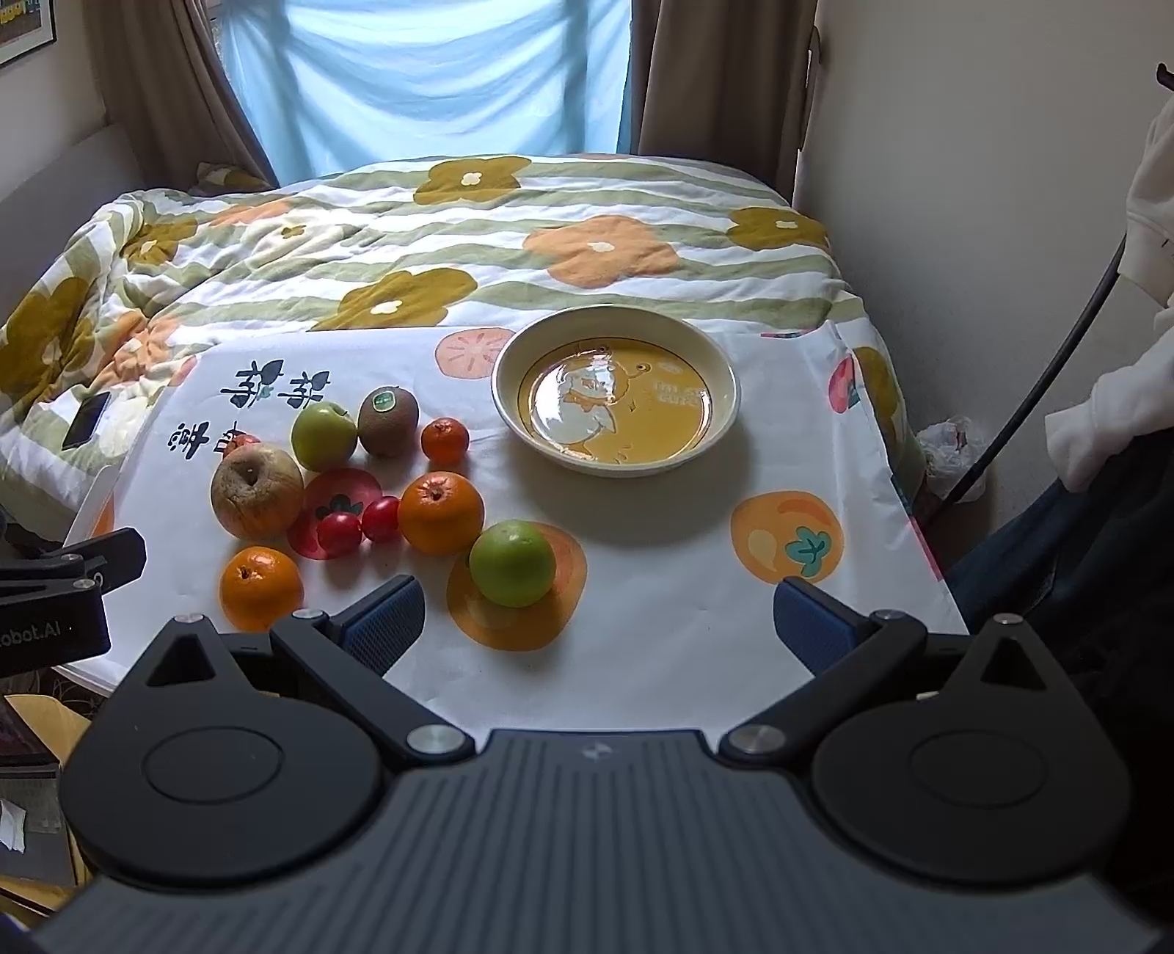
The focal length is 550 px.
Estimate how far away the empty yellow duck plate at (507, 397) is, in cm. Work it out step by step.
Physical size ≈ 19.6 cm
Edge pixels: (494, 369), (737, 414)
Size in the image = sqrt((737 - 494)^2 + (414 - 369)^2) = 247 px
Depth = focal length * physical size / size in the image = 550 * 19.6 / 247 = 43.6 cm
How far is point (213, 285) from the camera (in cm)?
93.9
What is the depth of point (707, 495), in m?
0.400
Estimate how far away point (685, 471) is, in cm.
41.5
